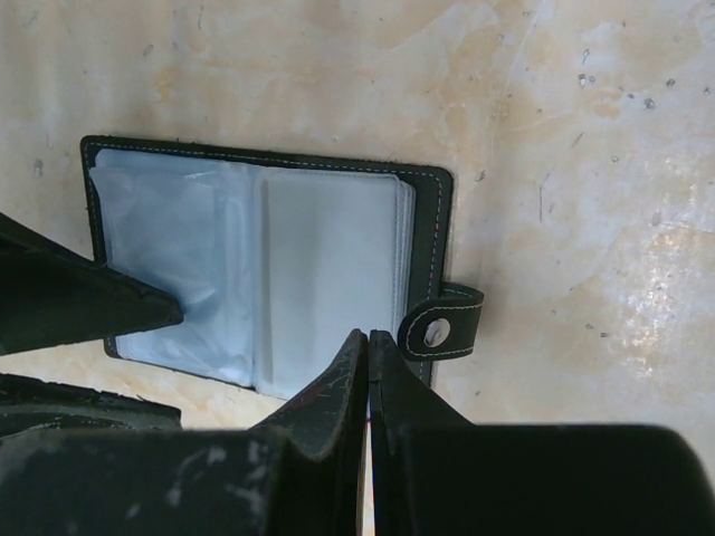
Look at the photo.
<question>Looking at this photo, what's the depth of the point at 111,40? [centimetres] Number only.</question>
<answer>20</answer>
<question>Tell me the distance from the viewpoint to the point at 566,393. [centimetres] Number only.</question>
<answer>17</answer>
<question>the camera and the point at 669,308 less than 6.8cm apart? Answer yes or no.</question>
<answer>no</answer>
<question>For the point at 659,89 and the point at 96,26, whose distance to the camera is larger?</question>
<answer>point at 96,26</answer>
